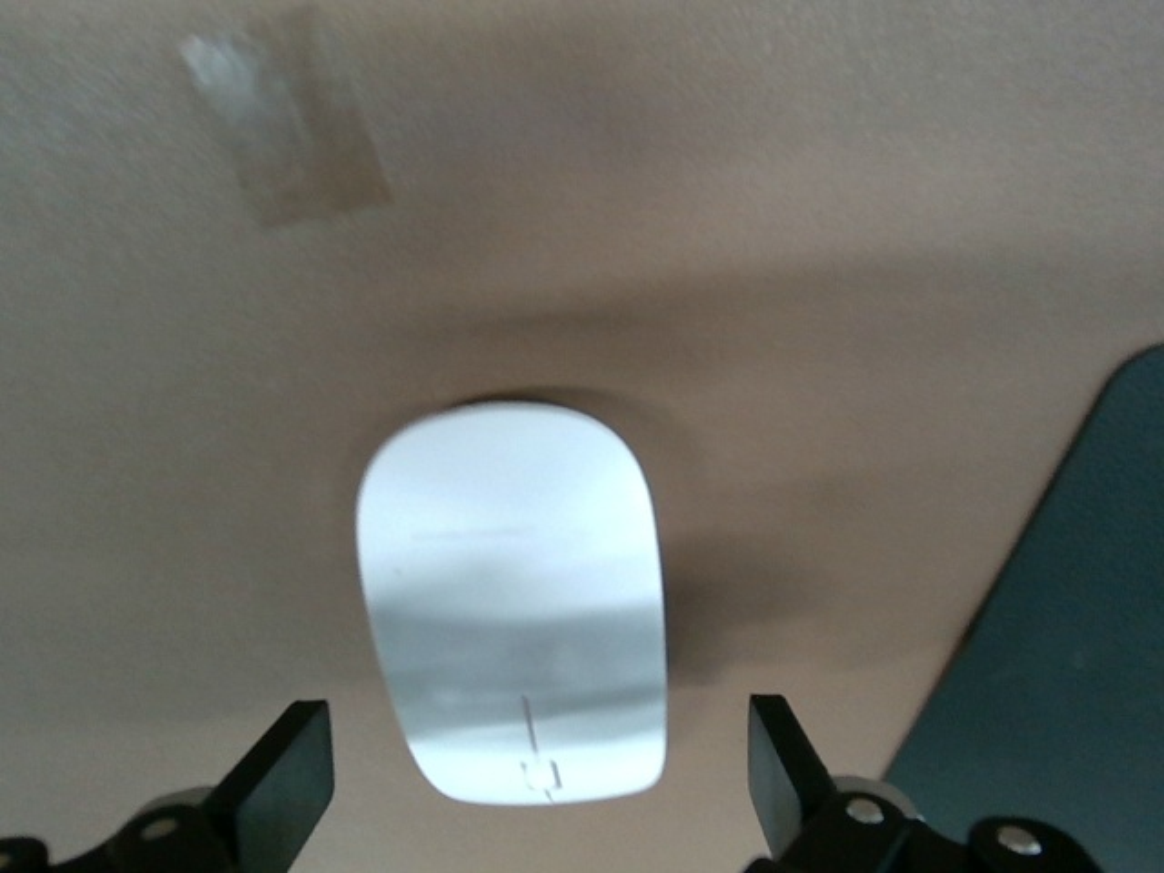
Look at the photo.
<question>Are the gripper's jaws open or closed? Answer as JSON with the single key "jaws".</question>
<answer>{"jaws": "open"}</answer>
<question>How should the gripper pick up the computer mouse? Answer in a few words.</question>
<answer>Grip it gently by its sides</answer>
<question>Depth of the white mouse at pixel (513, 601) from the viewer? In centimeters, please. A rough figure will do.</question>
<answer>14 cm</answer>
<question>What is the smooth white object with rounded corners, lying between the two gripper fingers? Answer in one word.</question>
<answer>Mouse</answer>
